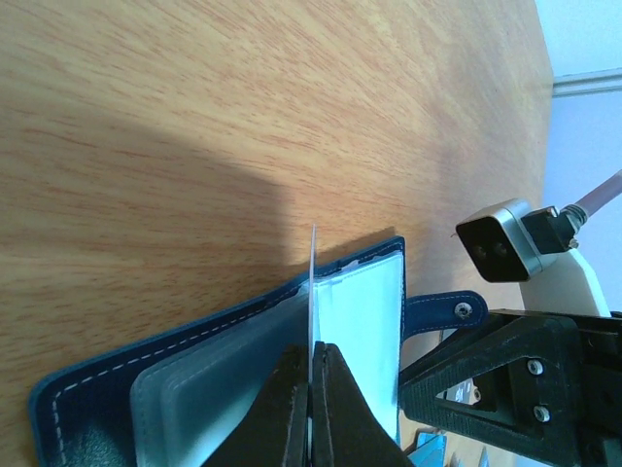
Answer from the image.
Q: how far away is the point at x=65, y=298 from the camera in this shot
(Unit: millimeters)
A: 75
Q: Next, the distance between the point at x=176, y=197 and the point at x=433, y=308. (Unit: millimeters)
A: 154
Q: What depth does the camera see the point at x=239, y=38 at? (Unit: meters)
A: 0.104
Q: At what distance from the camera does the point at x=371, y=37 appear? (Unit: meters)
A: 0.160
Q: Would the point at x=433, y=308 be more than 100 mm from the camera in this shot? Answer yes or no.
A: Yes.
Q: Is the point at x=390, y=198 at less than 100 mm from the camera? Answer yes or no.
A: No.
